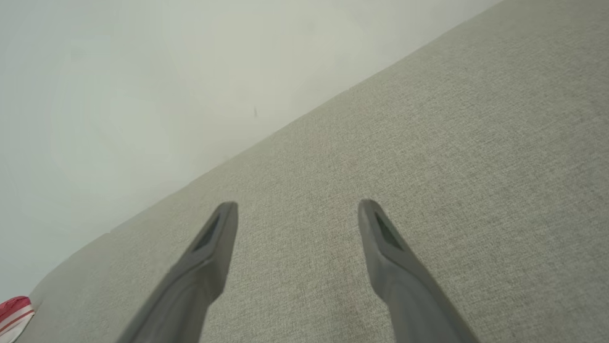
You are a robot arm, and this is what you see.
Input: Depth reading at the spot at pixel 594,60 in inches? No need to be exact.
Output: 8 inches
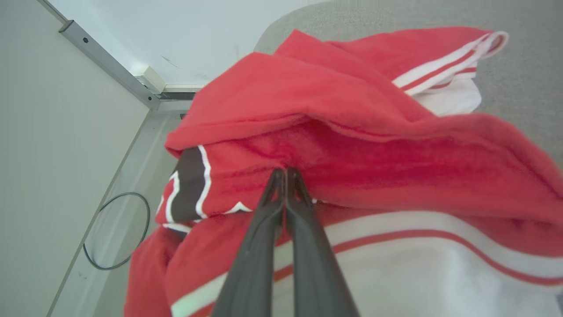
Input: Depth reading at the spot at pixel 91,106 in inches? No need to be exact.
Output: 22 inches
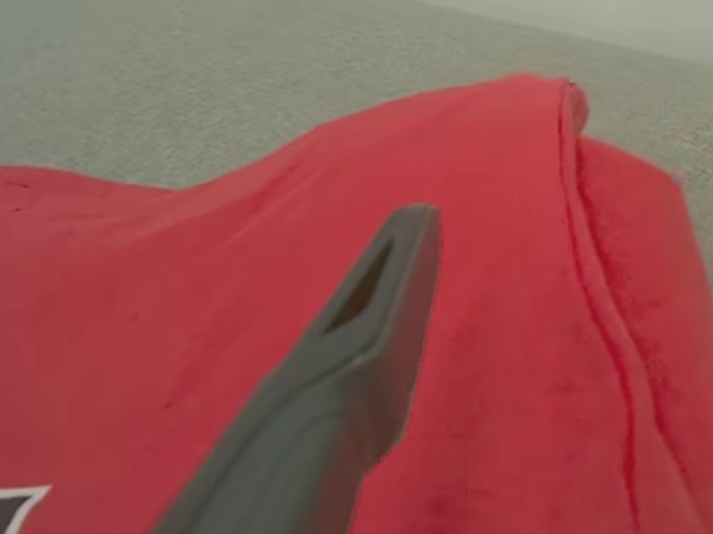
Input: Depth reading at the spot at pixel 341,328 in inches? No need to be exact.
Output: 4 inches
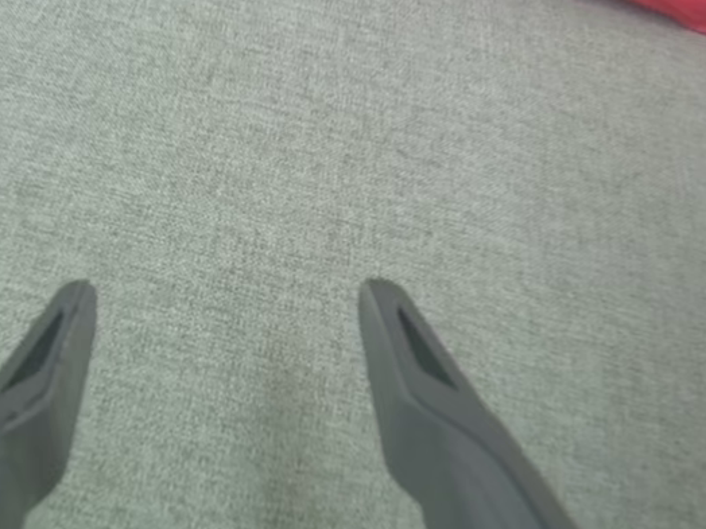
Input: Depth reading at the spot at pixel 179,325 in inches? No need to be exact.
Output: 5 inches
